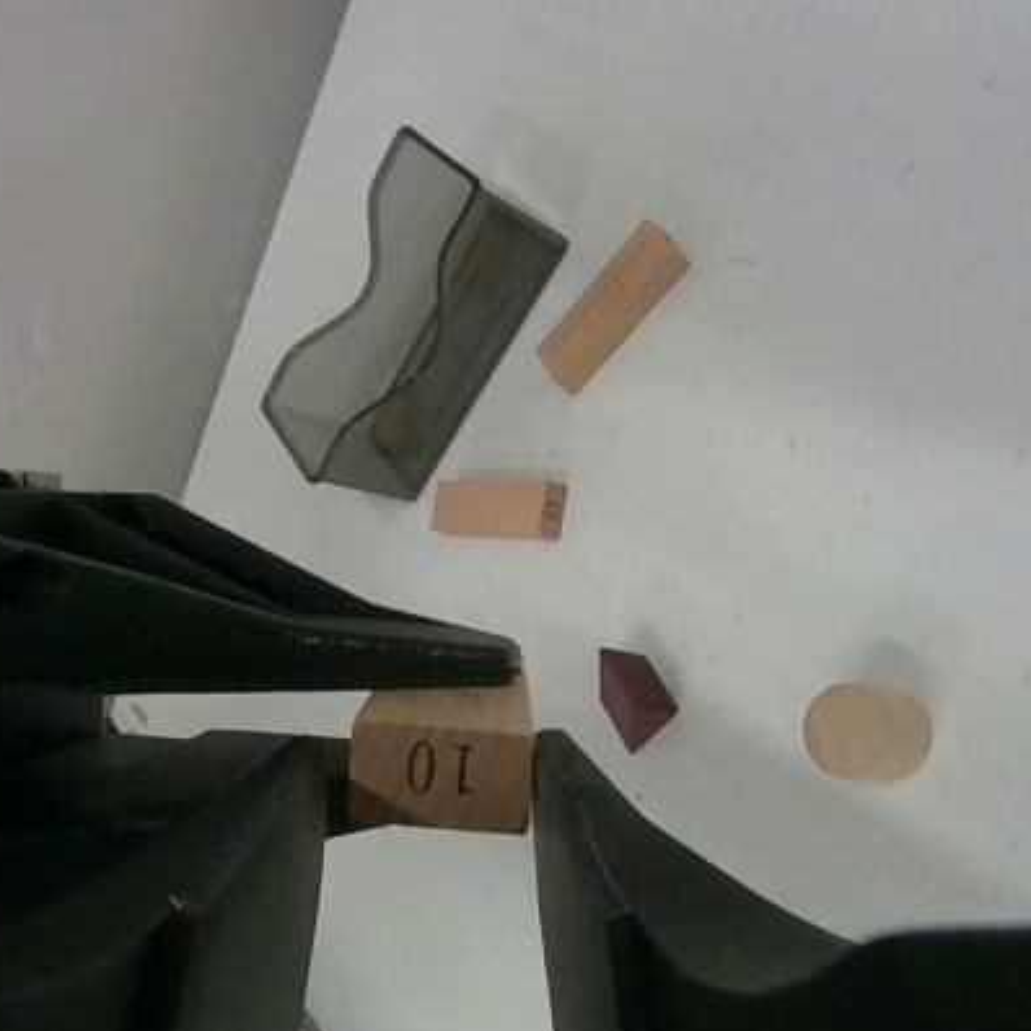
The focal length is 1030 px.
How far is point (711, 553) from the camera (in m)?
0.395
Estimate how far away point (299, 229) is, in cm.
67.0
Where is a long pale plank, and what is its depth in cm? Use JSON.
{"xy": [615, 304], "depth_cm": 43.2}
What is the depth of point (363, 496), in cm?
57.4
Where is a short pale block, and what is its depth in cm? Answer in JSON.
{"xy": [503, 506], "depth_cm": 46.7}
